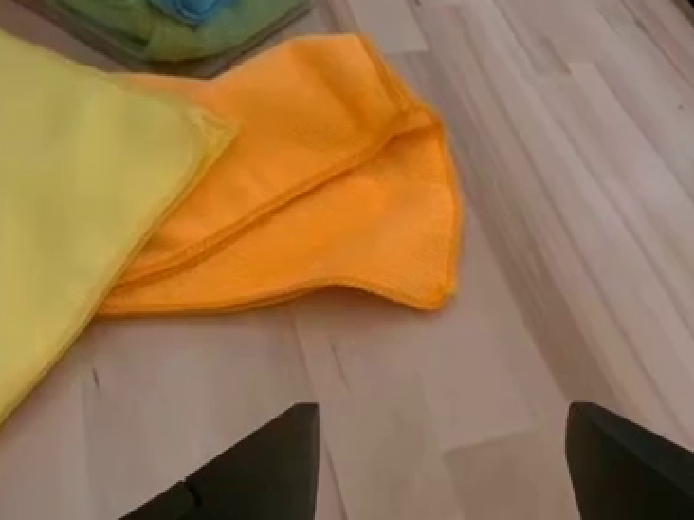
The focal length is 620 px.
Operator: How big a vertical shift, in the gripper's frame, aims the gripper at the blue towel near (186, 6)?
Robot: 0.098 m up.
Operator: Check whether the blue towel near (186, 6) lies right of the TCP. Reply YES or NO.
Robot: NO.
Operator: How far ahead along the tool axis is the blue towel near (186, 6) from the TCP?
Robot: Approximately 0.275 m.
